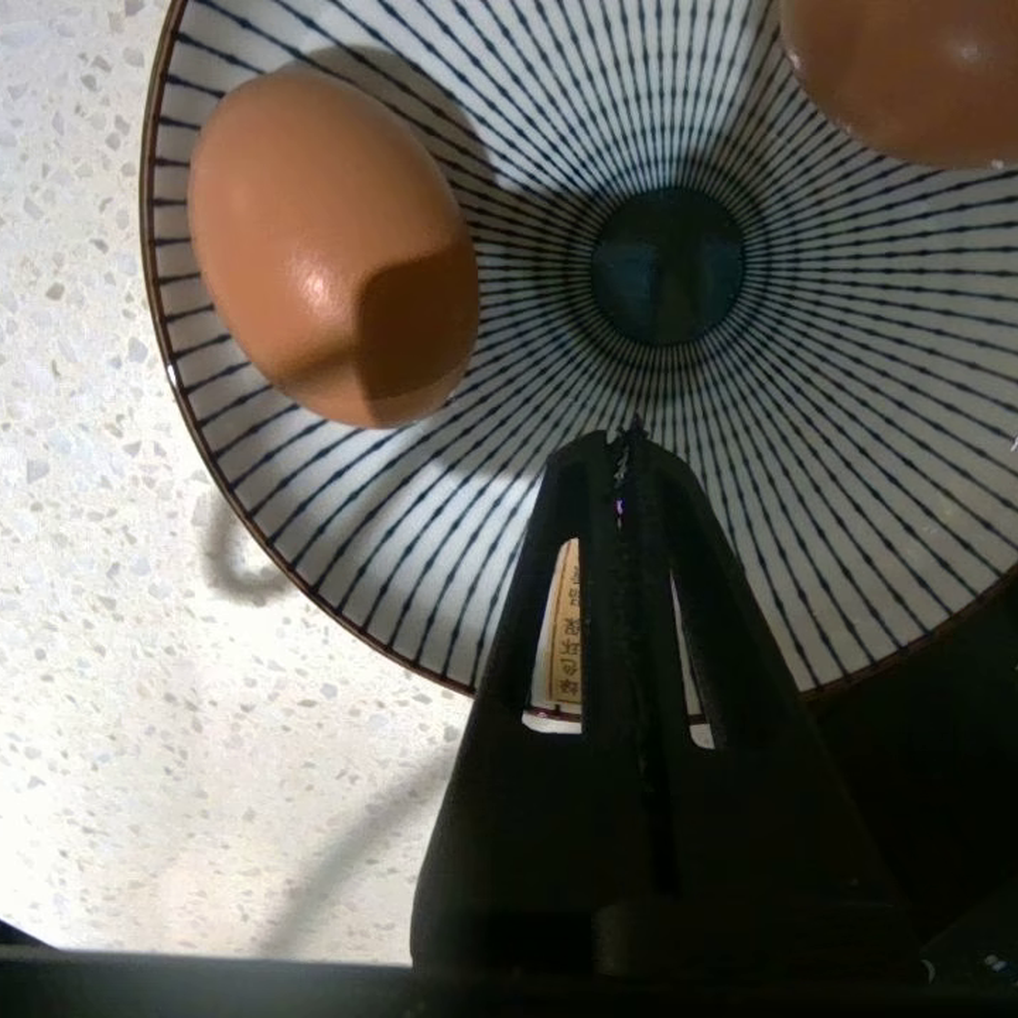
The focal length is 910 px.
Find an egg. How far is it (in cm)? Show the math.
Location: (331, 242)
Edge pixels: (250, 82), (418, 418)
Apparent span = √((418 − 250)² + (418 − 82)²) = 376 px
Real span ≈ 5.6 cm
Depth = focal length × real span / apparent span = 910 × 5.6 / 376 = 13.6 cm
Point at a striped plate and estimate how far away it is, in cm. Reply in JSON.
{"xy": [891, 405], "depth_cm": 18.1}
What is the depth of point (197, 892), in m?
0.24
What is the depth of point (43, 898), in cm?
23.9
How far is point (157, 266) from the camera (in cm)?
14.8
